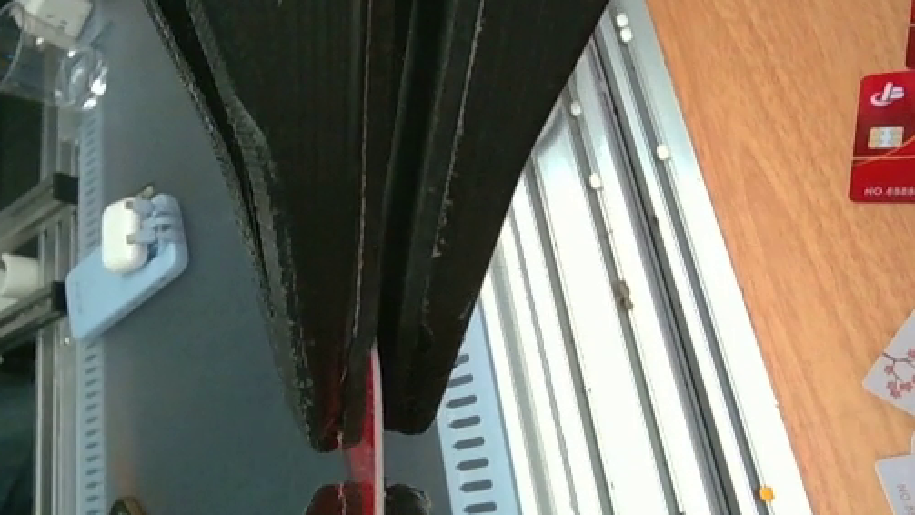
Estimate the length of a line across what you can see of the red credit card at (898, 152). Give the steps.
Actual size ≈ 5.2 cm
Edges: (898, 73), (898, 201)
Apparent size = 201 − 73 = 128 px
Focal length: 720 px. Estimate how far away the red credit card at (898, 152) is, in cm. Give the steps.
Distance from the camera = focal length × actual size / apparent size = 720 × 5.2 / 128 = 29.2 cm
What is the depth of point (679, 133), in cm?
33.6
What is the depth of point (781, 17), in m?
0.315
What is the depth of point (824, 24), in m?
0.303
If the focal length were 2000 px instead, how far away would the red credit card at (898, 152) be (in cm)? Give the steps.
Distance from the camera = focal length × actual size / apparent size = 2000 × 5.2 / 128 = 81.2 cm
